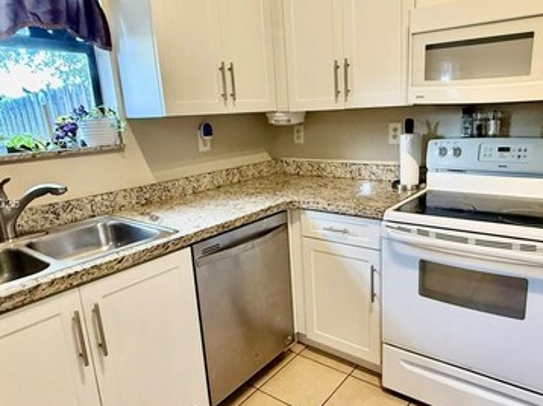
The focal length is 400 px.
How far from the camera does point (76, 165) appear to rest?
1.87 m

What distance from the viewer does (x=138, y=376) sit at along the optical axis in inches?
57.8

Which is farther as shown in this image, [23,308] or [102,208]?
[102,208]

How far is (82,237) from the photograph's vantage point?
182cm

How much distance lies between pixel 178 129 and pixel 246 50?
0.56 m

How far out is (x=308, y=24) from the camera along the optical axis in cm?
209

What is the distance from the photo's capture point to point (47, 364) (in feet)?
4.05

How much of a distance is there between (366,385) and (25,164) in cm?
183

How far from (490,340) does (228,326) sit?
109cm

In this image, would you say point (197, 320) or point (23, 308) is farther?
point (197, 320)

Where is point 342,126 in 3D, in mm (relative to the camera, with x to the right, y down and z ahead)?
(450, -475, 2423)

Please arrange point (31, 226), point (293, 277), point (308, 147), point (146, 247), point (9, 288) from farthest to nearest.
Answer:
point (308, 147), point (293, 277), point (31, 226), point (146, 247), point (9, 288)

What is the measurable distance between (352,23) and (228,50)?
638 millimetres

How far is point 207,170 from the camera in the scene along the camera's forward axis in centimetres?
242

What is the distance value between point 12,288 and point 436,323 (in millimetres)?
1473

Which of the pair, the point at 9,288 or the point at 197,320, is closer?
the point at 9,288

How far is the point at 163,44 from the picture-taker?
69.9 inches

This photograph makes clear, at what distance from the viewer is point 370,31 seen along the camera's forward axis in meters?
1.88

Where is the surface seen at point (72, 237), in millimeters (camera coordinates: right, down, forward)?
(-827, 144, 1767)

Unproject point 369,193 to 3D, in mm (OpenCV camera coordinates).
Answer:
(517, -51, 2008)

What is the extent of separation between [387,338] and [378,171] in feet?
3.20

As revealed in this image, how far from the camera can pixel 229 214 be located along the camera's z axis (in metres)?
1.78

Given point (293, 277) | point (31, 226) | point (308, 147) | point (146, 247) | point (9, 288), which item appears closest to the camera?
point (9, 288)
